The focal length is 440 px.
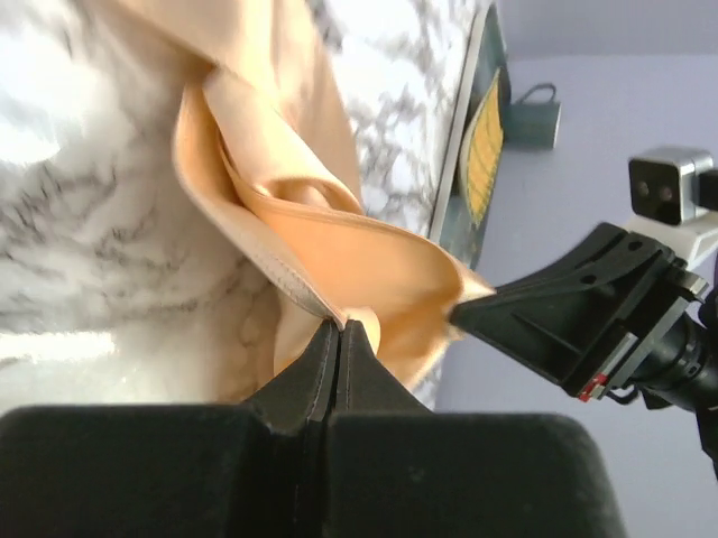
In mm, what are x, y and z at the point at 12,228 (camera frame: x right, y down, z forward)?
(-131, -17, 163)

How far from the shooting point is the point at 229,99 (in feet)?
0.690

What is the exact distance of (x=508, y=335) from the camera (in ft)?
0.846

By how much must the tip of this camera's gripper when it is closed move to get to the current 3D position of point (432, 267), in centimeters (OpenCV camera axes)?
(4.4, -2.2, 8.5)

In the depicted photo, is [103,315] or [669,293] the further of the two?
[669,293]

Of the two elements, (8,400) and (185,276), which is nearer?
(8,400)

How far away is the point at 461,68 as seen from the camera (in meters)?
0.611

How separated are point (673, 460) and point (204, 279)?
76.7cm

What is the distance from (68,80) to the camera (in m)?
0.171

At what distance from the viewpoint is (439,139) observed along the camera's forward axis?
58.1 cm

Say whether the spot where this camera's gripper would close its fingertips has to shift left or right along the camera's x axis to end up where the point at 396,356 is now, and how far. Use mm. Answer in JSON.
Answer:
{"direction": "right", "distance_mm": 26}

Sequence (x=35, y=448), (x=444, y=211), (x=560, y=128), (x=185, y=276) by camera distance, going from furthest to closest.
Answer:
(x=560, y=128)
(x=444, y=211)
(x=185, y=276)
(x=35, y=448)

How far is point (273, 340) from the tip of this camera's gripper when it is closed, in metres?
0.188

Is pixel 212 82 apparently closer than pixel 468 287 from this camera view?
Yes

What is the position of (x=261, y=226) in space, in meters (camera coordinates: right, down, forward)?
(-0.045, -0.021, 0.197)

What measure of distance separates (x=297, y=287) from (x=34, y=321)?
0.369 ft

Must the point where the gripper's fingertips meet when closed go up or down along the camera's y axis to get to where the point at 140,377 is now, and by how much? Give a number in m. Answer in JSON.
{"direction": "down", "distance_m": 0.035}

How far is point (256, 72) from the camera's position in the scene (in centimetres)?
22.6

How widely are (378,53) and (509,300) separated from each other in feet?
0.862

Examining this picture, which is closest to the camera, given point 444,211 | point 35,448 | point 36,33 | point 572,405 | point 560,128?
point 35,448

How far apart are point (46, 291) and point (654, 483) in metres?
0.837

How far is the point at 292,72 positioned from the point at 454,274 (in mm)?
159

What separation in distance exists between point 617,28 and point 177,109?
0.829m

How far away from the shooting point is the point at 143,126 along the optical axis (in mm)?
202

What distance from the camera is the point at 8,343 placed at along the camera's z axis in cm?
16.9

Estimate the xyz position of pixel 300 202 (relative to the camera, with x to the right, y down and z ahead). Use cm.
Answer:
(-3.1, -3.6, 21.9)

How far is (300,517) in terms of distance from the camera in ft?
0.209
